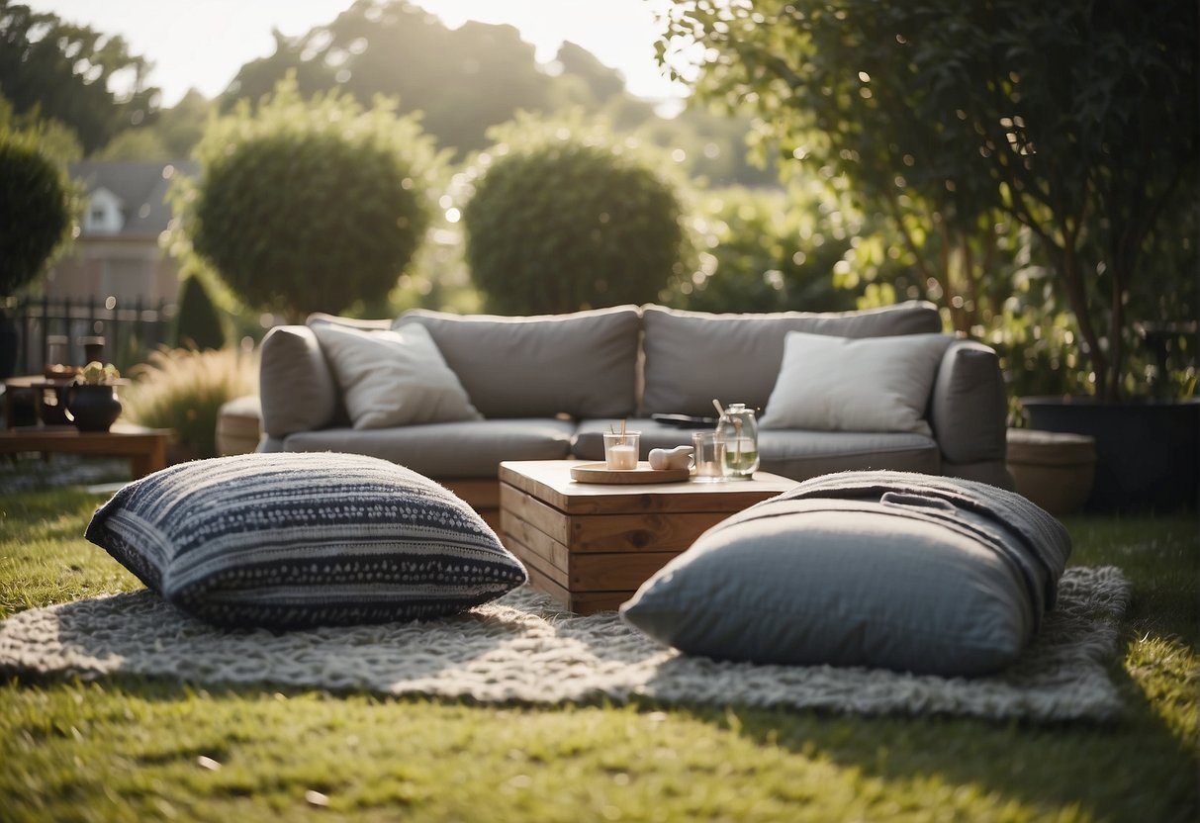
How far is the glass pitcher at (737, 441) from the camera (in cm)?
332.4
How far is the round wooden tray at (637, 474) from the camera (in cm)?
317.0
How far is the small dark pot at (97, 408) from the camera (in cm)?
524.2
